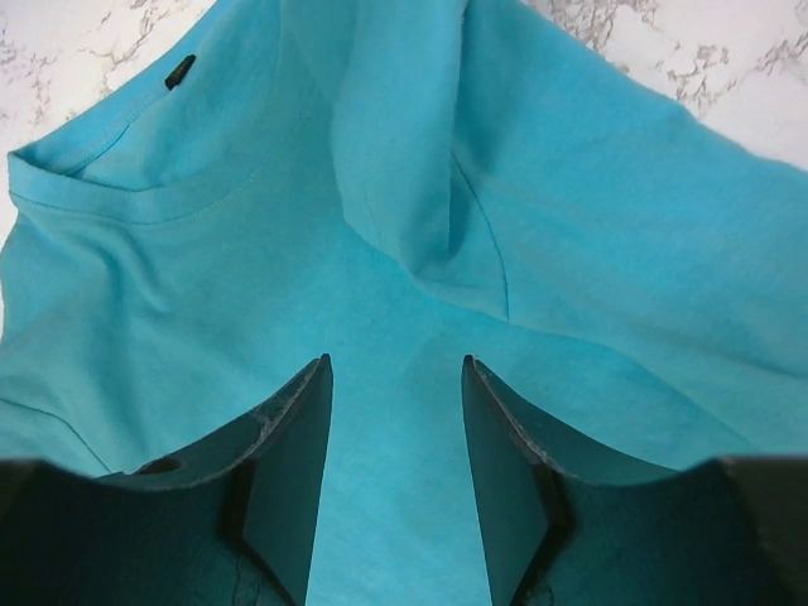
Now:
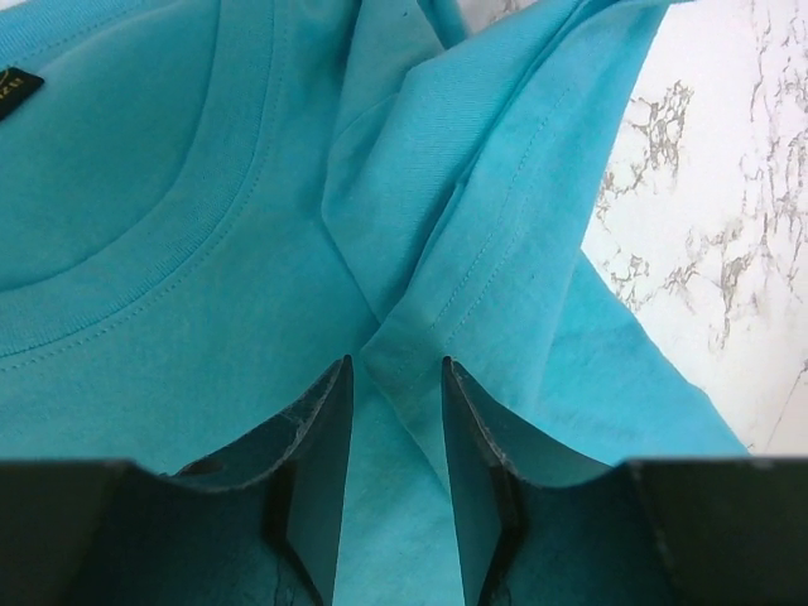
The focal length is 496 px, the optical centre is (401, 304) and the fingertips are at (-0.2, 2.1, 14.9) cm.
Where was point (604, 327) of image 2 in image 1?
[637, 124]
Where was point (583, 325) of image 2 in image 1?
[613, 127]
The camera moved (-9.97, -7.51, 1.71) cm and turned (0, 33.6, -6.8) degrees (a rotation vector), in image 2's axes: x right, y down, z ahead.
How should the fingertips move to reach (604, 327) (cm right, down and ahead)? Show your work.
Match in image 1: (637, 124)
Lens distortion: small
Without the rotation = (637, 124) rotated by (0, -33.6, 6.8) degrees = (348, 151)
Shift in x = 348 - 604 = -256 px
Pixels from centre = 348 - 401 = -53 px
Depth = (focal length * move right - pixels from centre * move ahead) / shift = (496 * (-9.97) - (-53) * 1.71) / (-256) = (-4945.12 - (-90.63)) / (-256) = -4854.49 / (-256) = 19.0 cm
Right of the camera = (x - centre x) * depth / focal length = (604 - 401) * 19.0 / 496 = 7.8 cm
Down from the camera = (y - centre y) * depth / focal length = (327 - 304) * 19.0 / 496 = 0.9 cm
Offset = (right, down, depth) - fingertips = (7.8, 0.9, 19.0) - (-0.2, 2.1, 14.9) = (8.0, -1.2, 4.1) cm
Between the fingers? no
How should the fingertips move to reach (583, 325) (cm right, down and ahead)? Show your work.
Match in image 1: (613, 127)
Lens distortion: small
Without the rotation = (613, 127) rotated by (0, -33.6, 6.8) degrees = (328, 148)
Shift in x = 328 - 583 = -255 px
Pixels from centre = 328 - 401 = -73 px
Depth = (focal length * move right - pixels from centre * move ahead) / shift = (496 * (-9.97) - (-73) * 1.71) / (-255) = (-4945.12 - (-124.83)) / (-255) = -4820.29 / (-255) = 18.9 cm
Right of the camera = (x - centre x) * depth / focal length = (583 - 401) * 18.9 / 496 = 6.9 cm
Down from the camera = (y - centre y) * depth / focal length = (325 - 304) * 18.9 / 496 = 0.8 cm
Offset = (right, down, depth) - fingertips = (6.9, 0.8, 18.9) - (-0.2, 2.1, 14.9) = (7.1, -1.3, 4.0) cm
Between the fingers? no
